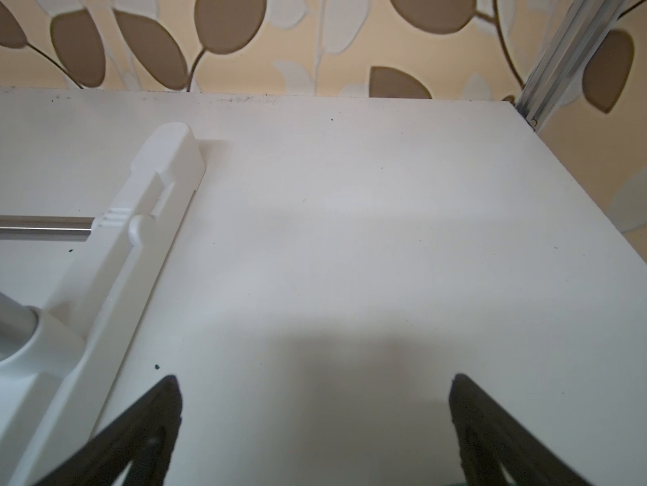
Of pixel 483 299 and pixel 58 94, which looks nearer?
pixel 483 299

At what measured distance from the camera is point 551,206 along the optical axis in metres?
0.265

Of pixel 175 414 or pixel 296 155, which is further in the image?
pixel 296 155

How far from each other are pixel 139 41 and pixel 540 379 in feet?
1.715

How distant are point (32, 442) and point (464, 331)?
0.764 ft

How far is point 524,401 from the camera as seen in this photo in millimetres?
162

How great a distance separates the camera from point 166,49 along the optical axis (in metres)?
0.351

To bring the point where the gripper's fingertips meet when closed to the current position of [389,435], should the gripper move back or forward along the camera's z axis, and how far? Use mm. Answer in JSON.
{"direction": "forward", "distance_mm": 53}

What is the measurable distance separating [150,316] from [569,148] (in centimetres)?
48.5

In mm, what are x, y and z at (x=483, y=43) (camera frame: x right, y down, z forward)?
(205, -239, 354)

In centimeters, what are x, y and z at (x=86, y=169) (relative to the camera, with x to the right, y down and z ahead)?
(-24.4, -7.0, 26.8)

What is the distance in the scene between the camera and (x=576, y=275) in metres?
0.217

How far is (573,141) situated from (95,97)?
639mm

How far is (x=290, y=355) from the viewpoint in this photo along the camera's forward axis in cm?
17.0

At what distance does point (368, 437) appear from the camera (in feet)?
0.486

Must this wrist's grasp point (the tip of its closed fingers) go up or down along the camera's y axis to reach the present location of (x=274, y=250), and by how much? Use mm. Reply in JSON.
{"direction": "up", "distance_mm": 44}

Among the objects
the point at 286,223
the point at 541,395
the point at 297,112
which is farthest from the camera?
the point at 297,112

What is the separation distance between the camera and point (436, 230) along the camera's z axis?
0.237 meters

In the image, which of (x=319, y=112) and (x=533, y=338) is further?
(x=319, y=112)

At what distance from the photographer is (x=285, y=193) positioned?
0.257m

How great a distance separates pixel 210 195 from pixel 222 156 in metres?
0.062

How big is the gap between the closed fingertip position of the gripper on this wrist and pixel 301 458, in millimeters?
71

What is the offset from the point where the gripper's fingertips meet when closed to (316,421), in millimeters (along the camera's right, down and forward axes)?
(-1, 42, 55)

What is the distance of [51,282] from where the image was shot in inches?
7.48

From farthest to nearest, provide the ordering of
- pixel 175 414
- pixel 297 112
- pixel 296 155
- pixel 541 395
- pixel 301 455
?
pixel 297 112 → pixel 296 155 → pixel 541 395 → pixel 301 455 → pixel 175 414

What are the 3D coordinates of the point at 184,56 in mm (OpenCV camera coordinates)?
(-189, -236, 357)

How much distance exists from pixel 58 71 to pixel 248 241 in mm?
416
